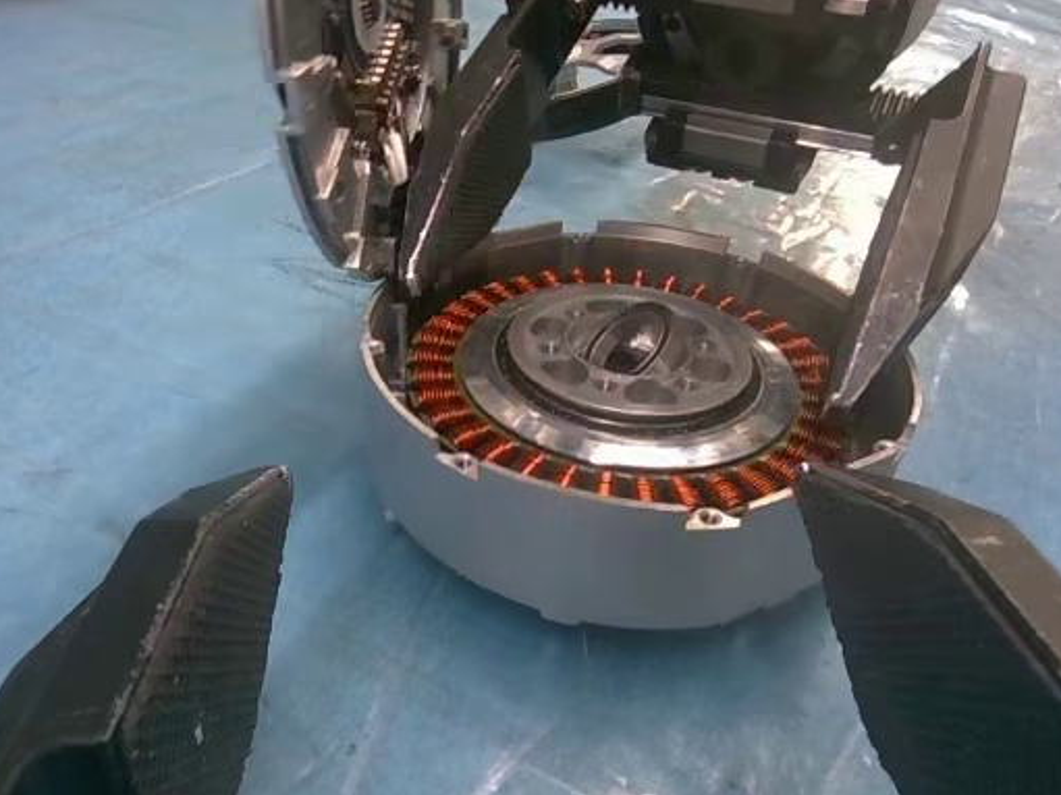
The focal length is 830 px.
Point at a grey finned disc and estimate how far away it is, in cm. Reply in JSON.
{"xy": [642, 378], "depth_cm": 14.1}
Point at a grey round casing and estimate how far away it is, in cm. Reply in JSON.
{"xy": [576, 555], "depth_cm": 11.6}
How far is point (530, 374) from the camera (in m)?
0.140
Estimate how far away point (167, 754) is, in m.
0.065
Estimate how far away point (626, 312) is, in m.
0.156
